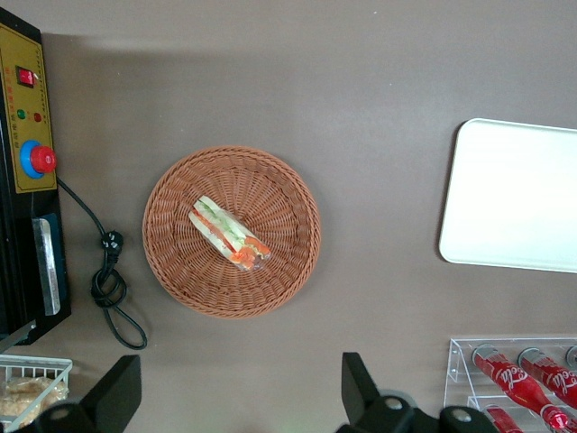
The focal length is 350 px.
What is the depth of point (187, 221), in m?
0.616
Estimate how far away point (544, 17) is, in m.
0.605
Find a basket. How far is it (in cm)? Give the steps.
Pixel: (249, 182)
Edge pixels: (142, 232), (319, 232)
Span in the image = 319 - 142 = 177 px
Real span ≈ 29.1 cm
Depth = focal length * real span / span in the image = 350 * 29.1 / 177 = 57.5 cm
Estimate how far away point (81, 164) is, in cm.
60.4
